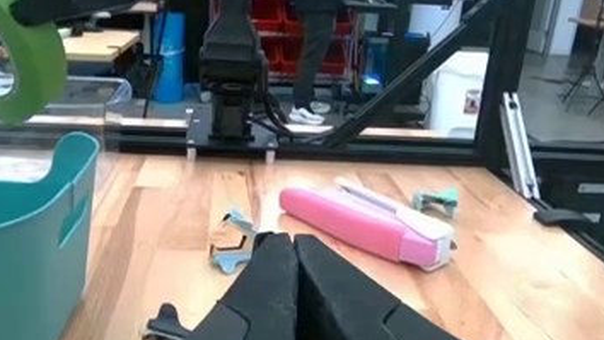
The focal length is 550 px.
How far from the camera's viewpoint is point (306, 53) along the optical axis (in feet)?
12.112

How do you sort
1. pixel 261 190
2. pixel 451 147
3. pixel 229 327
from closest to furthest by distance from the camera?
pixel 229 327 < pixel 261 190 < pixel 451 147

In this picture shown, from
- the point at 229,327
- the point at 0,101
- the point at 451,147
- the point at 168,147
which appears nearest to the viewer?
the point at 229,327

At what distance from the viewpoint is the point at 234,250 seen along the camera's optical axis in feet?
1.675

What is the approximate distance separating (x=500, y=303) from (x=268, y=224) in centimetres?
22.8

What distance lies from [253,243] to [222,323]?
46.2 cm

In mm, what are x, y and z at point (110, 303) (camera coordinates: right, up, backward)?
(-148, -102, -412)

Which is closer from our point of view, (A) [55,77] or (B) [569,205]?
(A) [55,77]

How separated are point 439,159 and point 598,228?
0.854 ft

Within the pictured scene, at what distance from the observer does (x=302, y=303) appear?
87 mm

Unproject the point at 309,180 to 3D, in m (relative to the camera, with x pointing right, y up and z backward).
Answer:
(0.008, -0.013, -0.704)

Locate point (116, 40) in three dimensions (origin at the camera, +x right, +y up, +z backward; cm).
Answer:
(-79.0, 55.2, -227.7)

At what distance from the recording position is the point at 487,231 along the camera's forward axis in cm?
60.3

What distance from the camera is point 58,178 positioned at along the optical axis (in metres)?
0.416

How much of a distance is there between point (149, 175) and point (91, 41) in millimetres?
1755

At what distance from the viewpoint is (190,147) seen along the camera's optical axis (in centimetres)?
74.6

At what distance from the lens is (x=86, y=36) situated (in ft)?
7.518

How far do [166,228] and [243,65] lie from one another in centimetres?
26.6

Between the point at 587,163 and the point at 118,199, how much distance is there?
643mm

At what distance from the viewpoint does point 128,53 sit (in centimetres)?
238.7

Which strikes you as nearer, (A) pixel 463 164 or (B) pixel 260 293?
(B) pixel 260 293

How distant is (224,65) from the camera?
0.715m

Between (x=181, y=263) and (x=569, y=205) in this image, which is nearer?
(x=181, y=263)
